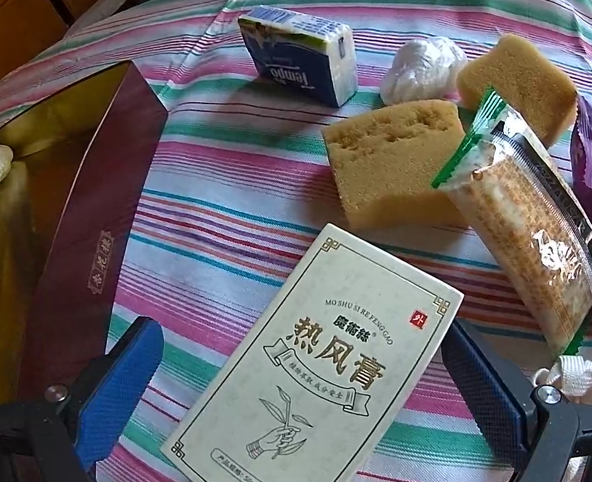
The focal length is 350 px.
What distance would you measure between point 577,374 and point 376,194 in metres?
0.111

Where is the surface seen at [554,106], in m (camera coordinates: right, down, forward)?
(0.129, -0.065, 0.127)

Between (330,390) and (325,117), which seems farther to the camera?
(325,117)

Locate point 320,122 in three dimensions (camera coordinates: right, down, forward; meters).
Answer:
(0.015, -0.070, 0.197)

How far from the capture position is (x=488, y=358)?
80mm

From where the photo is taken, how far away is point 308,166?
18.6 centimetres

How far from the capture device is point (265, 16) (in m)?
0.175

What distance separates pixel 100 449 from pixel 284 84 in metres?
0.217

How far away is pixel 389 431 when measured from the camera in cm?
12.2

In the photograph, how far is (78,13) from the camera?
33.83 inches

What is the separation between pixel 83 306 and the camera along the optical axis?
147 millimetres

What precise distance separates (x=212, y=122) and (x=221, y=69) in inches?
2.29

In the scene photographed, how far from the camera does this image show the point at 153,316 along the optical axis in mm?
164

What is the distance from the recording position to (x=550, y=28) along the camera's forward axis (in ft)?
0.607

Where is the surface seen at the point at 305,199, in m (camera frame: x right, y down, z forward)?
(0.005, -0.021, 0.177)

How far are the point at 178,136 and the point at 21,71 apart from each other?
0.632 metres

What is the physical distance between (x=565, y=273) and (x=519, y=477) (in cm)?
9.2

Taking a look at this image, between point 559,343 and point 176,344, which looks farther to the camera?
point 176,344

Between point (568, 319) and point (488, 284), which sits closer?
point (568, 319)

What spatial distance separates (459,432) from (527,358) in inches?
1.71

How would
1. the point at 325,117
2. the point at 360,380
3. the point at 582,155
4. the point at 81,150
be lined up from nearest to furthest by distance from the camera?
the point at 360,380 → the point at 582,155 → the point at 325,117 → the point at 81,150

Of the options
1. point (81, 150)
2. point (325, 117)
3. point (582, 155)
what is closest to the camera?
point (582, 155)

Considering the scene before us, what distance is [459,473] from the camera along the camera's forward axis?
0.349 feet
